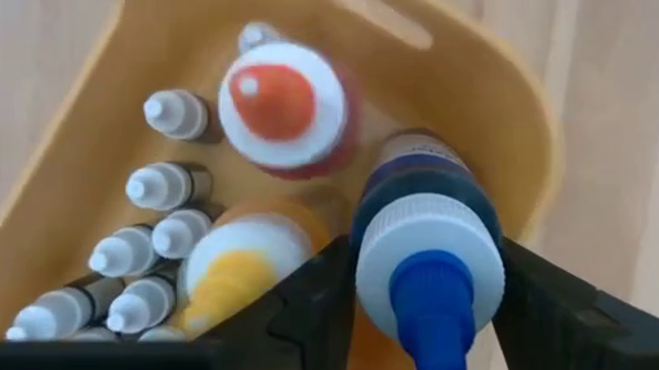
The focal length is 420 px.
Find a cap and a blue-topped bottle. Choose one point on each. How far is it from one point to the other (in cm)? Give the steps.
Cap: pixel (375, 248), depth: about 7.9 cm
Blue-topped bottle: pixel (427, 333), depth: about 6.6 cm
Gap in the image plane: about 1.4 cm
Depth gap = 7.9 - 6.6 = 1.3 cm
Straight-line distance = sqrt(gap in the image plane^2 + depth gap^2) = sqrt(1.4^2 + 1.3^2) = 1.9 cm
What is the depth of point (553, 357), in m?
0.069
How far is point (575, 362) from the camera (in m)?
0.063
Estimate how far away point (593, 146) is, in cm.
19.4
